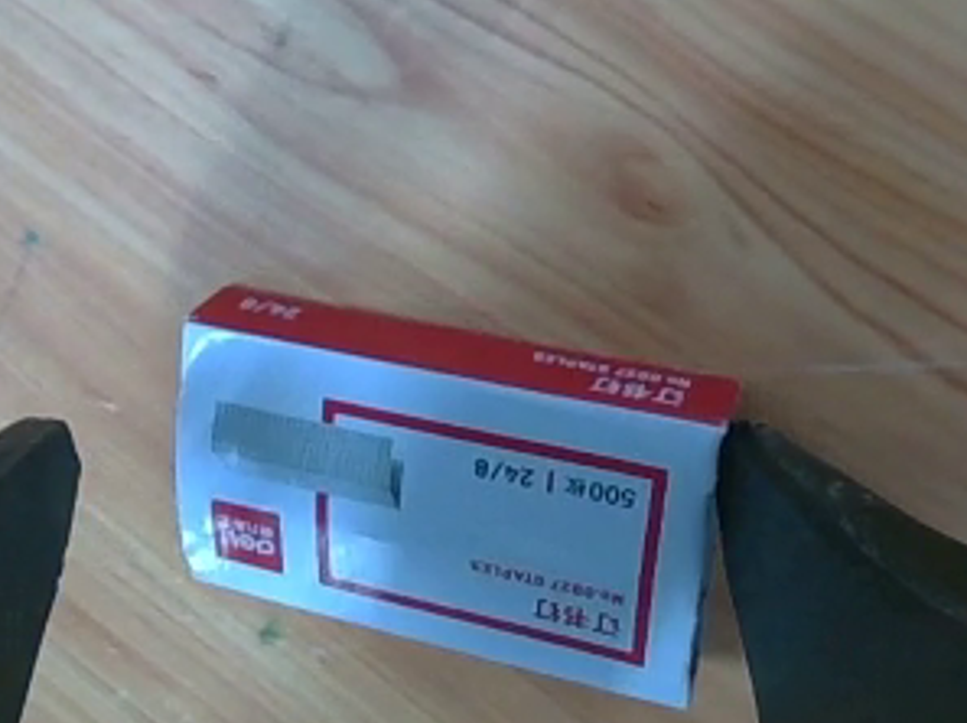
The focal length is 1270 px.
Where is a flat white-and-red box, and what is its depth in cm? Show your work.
Pixel: (450, 493)
Edge pixels: (178, 439), (711, 546)
Size in the image = √((711 - 178)² + (546 - 439)²) = 544 px
Physical size ≈ 6.9 cm
Distance from the camera = focal length · physical size / size in the image = 1270 · 6.9 / 544 = 16.1 cm
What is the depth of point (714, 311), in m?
0.147
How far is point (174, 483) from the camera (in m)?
0.184
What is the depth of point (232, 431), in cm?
16.2
